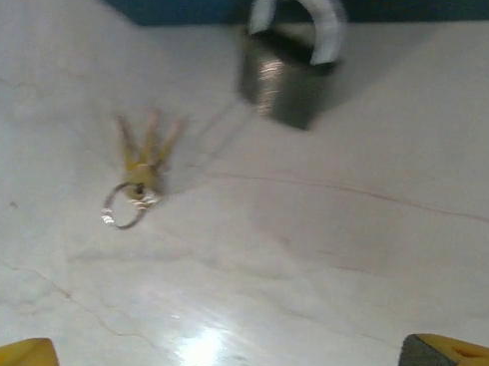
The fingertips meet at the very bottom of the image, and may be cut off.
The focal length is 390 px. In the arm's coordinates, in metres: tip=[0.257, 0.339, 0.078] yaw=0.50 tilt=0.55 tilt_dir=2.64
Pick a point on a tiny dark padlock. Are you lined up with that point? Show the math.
Tiny dark padlock: at (285, 72)
Spot straight below the gripper: (280, 299)
Offset right in the picture ≈ 0.009 m
Offset up in the picture ≈ 0.077 m
Picture right, in the arm's axes = (cos(yaw), sin(yaw)) = (cos(0.50), sin(0.50)) = (0.878, 0.479)
Picture up, in the arm's axes = (-sin(yaw), cos(yaw)) = (-0.479, 0.878)
Move = offset right × picture right + offset up × picture up = 0.009 × (0.878, 0.479) + 0.077 × (-0.479, 0.878) = (-0.029, 0.072) m
New position = tip + move = (0.257, 0.339) + (-0.029, 0.072) = (0.228, 0.411) m
Distance to move = √((-0.029)² + 0.072²) = 0.078 m
Lined up (within 0.02 m)? 0.078 ≥ 0.02, so no
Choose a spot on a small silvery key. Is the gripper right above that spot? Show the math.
Small silvery key: at (144, 164)
Spot straight below the gripper: (280, 299)
Offset right in the picture ≈ -0.058 m
Offset up in the picture ≈ 0.056 m
Picture right, in the arm's axes = (cos(yaw), sin(yaw)) = (cos(0.50), sin(0.50)) = (0.878, 0.479)
Picture up, in the arm's axes = (-sin(yaw), cos(yaw)) = (-0.479, 0.878)
Move = offset right × picture right + offset up × picture up = -0.058 × (0.878, 0.479) + 0.056 × (-0.479, 0.878) = (-0.078, 0.021) m
New position = tip + move = (0.257, 0.339) + (-0.078, 0.021) = (0.179, 0.360) m
Distance to move = √((-0.078)² + 0.021²) = 0.081 m
Lined up (within 0.02 m)? 0.081 ≥ 0.02, so no
